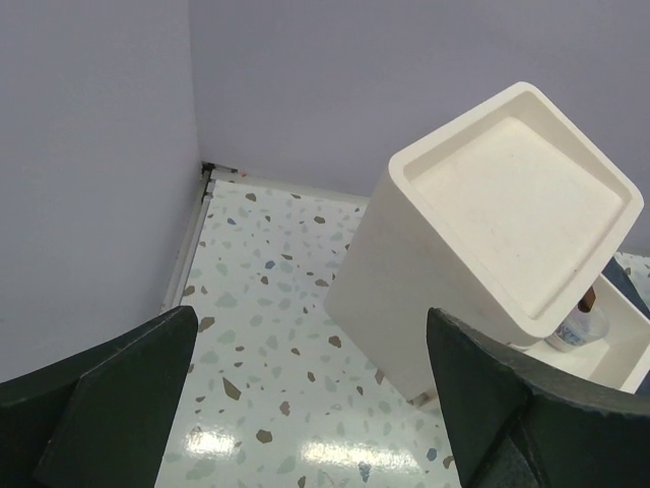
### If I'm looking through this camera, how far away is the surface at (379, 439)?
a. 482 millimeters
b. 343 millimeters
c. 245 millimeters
a. 482 millimeters

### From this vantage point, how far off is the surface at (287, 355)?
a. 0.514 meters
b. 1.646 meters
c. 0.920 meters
a. 0.514 meters

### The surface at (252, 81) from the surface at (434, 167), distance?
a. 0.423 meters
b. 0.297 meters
b. 0.297 meters

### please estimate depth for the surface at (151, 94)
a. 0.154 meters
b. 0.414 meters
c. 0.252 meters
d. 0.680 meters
b. 0.414 meters

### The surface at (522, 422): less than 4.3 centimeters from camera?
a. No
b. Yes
a. No

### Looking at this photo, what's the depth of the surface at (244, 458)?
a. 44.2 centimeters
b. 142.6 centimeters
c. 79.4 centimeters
a. 44.2 centimeters

